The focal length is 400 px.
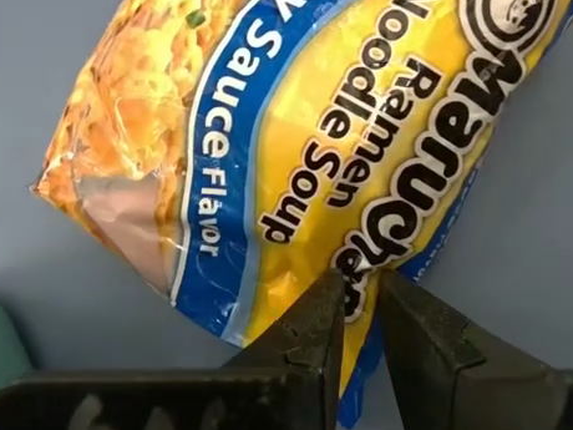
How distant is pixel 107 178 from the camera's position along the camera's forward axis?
0.334ft

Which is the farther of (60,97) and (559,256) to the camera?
(60,97)

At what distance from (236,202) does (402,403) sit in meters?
0.06

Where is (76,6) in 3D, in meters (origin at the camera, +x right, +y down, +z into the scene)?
(-0.070, -0.070, 0.141)

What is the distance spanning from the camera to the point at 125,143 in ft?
0.33

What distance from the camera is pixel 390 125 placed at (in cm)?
8.5

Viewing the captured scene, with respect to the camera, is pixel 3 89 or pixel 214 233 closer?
pixel 214 233

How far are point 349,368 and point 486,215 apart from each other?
0.05m

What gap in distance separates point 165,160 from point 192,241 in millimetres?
20

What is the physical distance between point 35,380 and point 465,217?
9.9 centimetres

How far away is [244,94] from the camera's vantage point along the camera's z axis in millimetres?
92

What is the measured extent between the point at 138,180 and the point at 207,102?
0.081ft

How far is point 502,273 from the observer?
0.336 ft

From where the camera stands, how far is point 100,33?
138 mm

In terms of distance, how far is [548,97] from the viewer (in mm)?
101

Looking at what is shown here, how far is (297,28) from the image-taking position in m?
0.09

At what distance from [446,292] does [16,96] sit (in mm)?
154

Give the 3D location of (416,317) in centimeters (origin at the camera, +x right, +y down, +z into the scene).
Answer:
(2.5, 1.9, 7.4)

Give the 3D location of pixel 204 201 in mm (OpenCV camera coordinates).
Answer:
(-19, -3, 97)

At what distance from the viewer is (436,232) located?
92mm

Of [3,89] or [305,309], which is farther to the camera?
[3,89]
